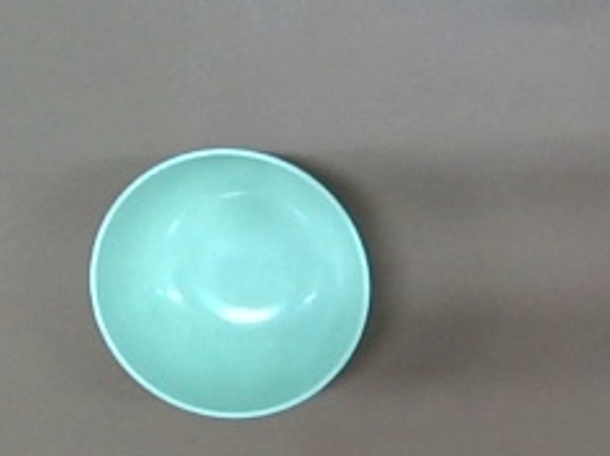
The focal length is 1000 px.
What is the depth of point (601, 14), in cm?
50.6
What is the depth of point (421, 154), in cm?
52.2
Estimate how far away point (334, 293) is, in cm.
52.6
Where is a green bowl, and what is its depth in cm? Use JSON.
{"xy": [231, 272], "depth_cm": 53.1}
